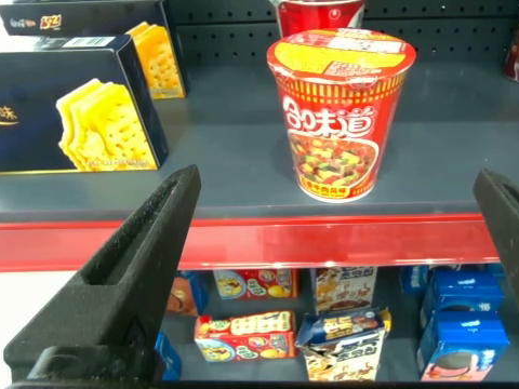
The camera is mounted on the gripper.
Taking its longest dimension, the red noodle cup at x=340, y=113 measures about 109mm.
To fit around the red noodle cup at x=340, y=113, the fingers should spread 71mm.
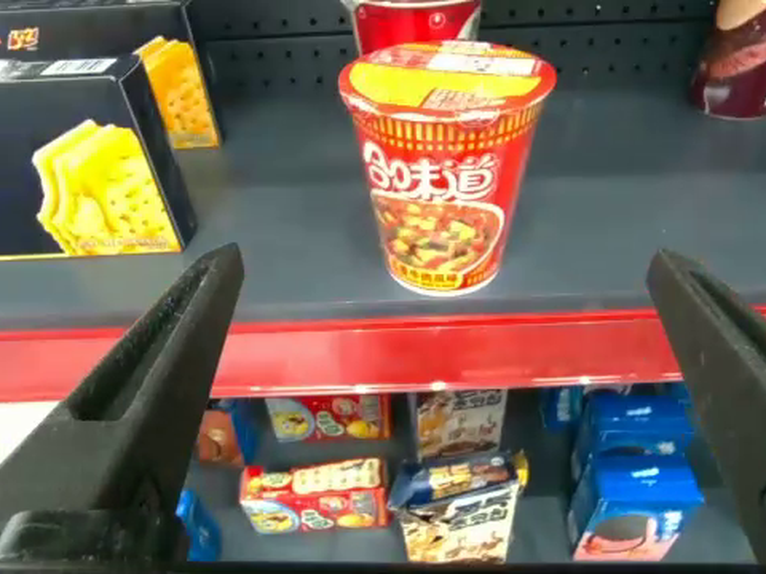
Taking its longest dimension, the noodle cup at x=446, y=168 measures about 111mm.
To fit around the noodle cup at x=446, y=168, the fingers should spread 72mm.
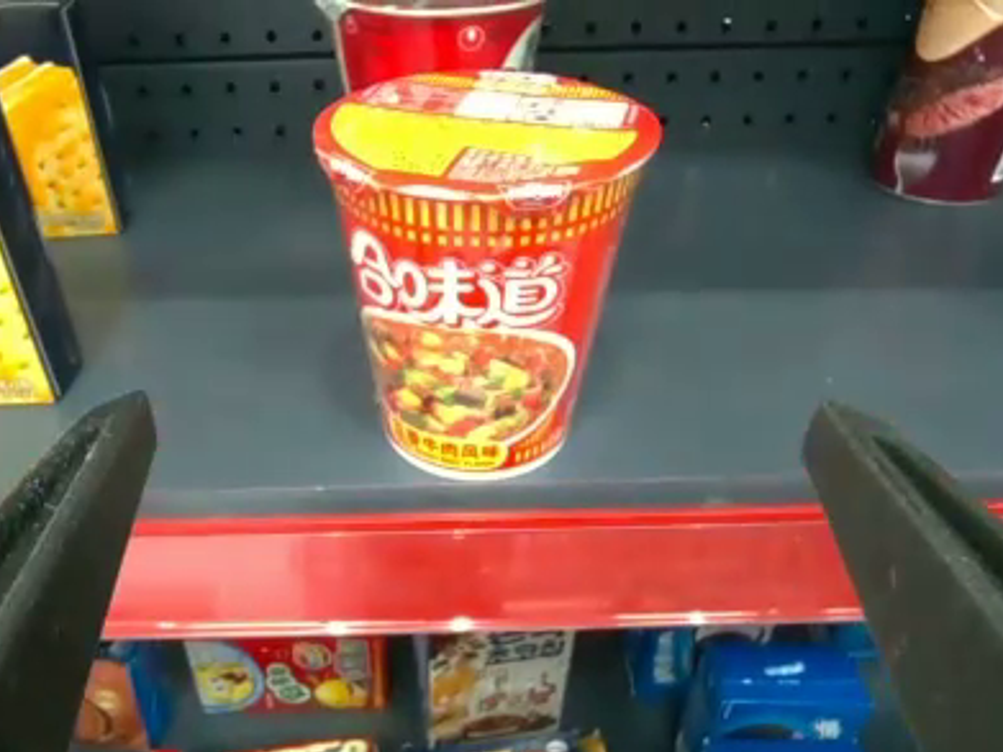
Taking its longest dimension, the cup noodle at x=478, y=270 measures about 108mm.
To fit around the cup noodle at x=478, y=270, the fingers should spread 71mm.
